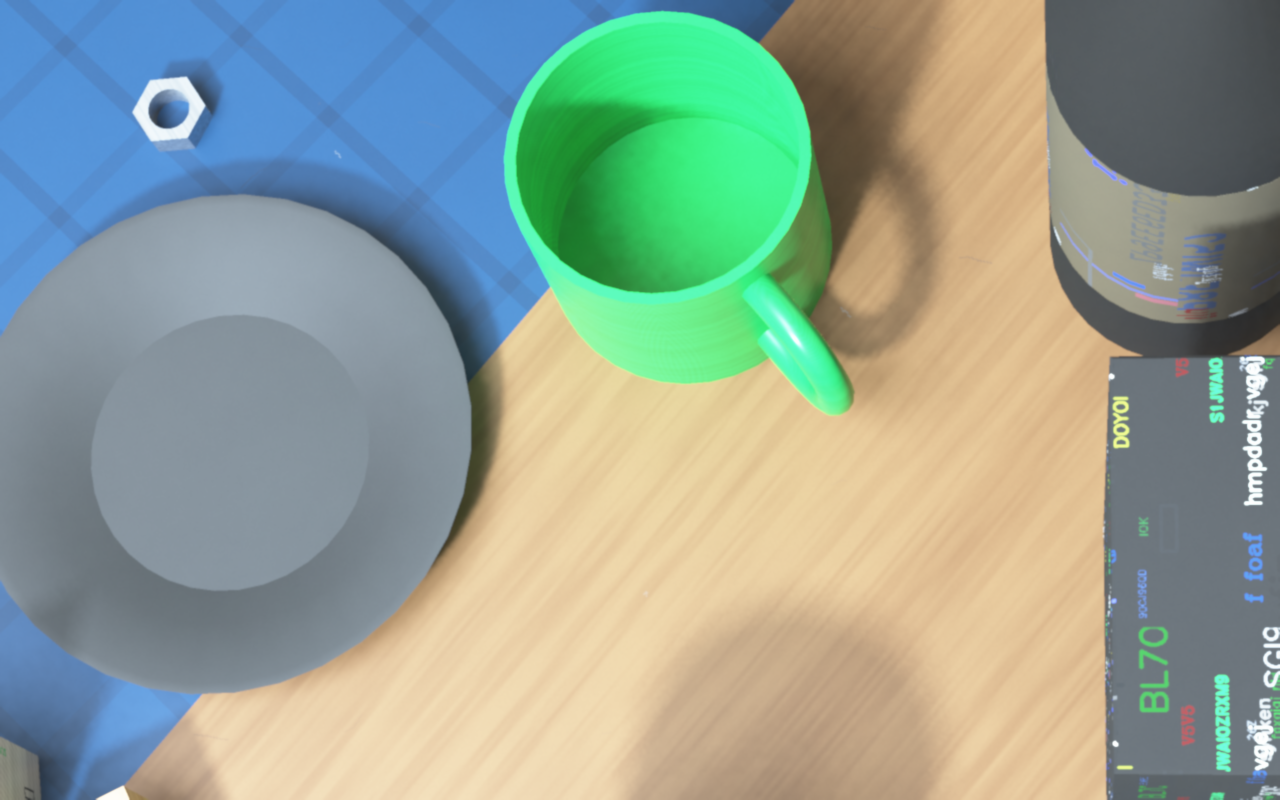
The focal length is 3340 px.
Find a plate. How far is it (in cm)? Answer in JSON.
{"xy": [226, 444], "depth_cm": 97.6}
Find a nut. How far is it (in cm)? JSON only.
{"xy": [164, 96], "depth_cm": 100.5}
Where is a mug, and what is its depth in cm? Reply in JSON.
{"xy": [677, 203], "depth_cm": 97.7}
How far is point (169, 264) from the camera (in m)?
0.983
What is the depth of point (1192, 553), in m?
0.760
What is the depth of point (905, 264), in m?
0.968
